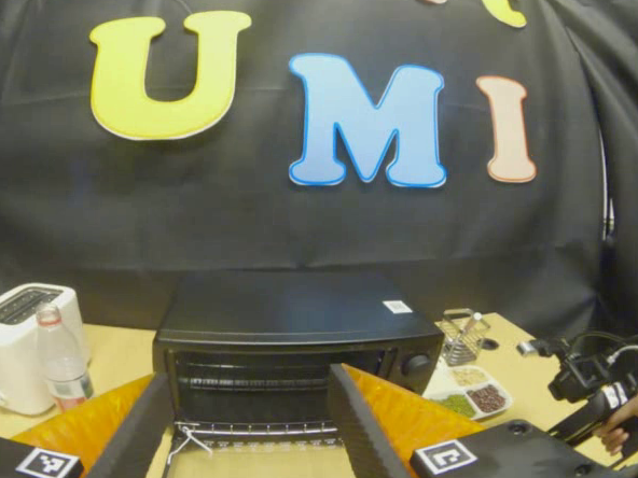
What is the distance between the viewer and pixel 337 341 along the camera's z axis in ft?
1.26

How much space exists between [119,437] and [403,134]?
2.501 ft

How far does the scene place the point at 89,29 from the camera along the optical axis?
1.588 feet

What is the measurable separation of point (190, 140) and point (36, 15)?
0.56 meters

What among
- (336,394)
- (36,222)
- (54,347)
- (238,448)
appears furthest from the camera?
(36,222)

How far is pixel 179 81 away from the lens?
1.930 feet

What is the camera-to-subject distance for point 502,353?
64.6 centimetres

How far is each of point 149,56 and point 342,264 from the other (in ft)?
2.15

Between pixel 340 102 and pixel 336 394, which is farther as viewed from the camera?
pixel 340 102

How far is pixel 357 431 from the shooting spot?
4.12 inches

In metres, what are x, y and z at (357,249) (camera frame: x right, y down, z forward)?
(0.085, 0.025, 0.749)

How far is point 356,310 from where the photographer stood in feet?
1.55

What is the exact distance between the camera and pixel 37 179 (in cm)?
52.0

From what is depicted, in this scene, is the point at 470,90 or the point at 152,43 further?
the point at 470,90

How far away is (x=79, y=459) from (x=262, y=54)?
0.75 meters

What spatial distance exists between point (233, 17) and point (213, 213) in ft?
1.59

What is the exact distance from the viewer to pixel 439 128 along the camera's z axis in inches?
28.65

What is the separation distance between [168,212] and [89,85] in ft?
1.16

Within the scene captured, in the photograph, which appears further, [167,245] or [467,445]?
[167,245]

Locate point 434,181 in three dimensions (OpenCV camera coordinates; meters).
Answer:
(0.274, -0.145, 0.761)

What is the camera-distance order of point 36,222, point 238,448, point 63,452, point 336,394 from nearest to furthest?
1. point 63,452
2. point 336,394
3. point 238,448
4. point 36,222

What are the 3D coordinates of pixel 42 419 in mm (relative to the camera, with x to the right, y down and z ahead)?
(-384, 324, 320)

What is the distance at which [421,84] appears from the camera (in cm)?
70.2
